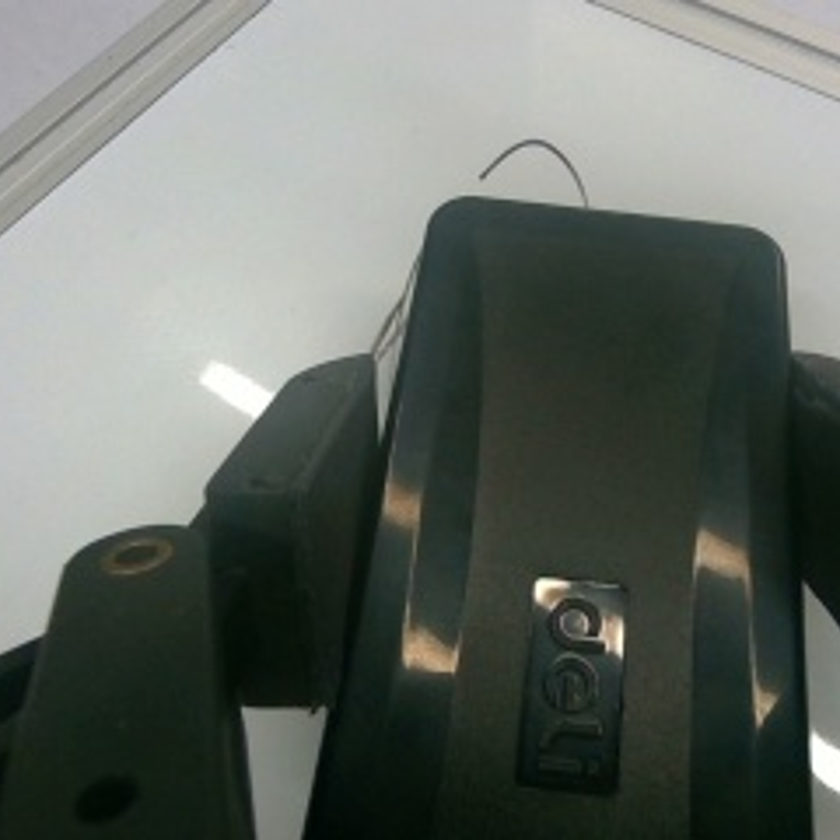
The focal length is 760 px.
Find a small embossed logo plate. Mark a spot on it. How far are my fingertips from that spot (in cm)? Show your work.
Where the fingertips would meet: pixel (584, 464), depth ≈ 11.2 cm
Small embossed logo plate: pixel (579, 607), depth ≈ 7.7 cm
Forward = object depth - fingertip depth = 7.7 - 11.2 = -3.5 cm
Right of the fingertips ≈ -0.3 cm
Down from the fingertips ≈ 1.2 cm
Total distance = sqrt(forward^2 + right^2 + down^2) = sqrt((-3.5)^2 + (-0.3)^2 + 1.2^2) = 3.7 cm
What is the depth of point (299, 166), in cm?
15.1
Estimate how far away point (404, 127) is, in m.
0.155
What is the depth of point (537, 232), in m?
0.094
